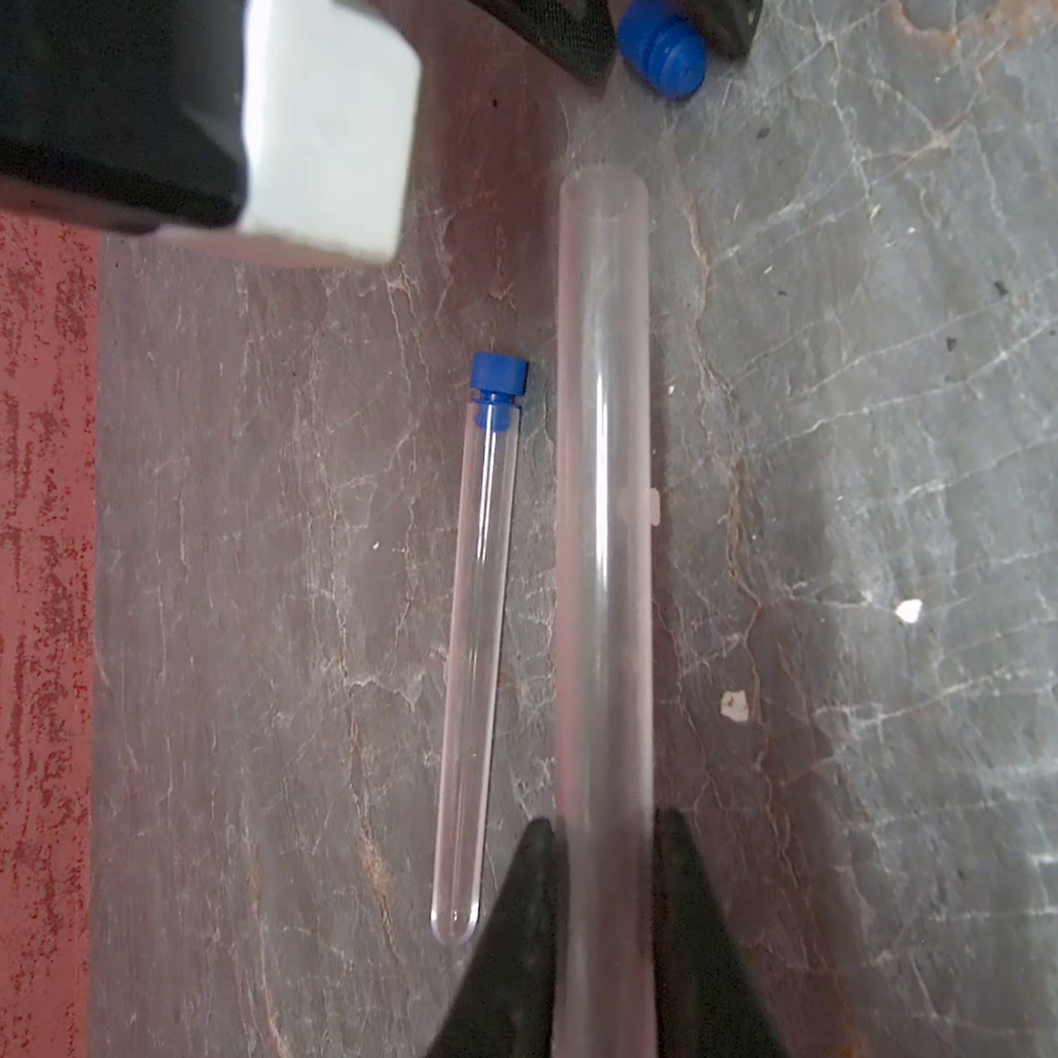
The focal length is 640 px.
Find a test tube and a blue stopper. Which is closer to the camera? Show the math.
Test tube: pixel (500, 376), depth ≈ 18.1 cm
Blue stopper: pixel (658, 40), depth ≈ 14.9 cm
Compare the depths: 14.9 < 18.1
Closer: blue stopper
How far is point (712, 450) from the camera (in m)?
0.151
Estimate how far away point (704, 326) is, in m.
0.154
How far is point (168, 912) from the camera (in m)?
0.348
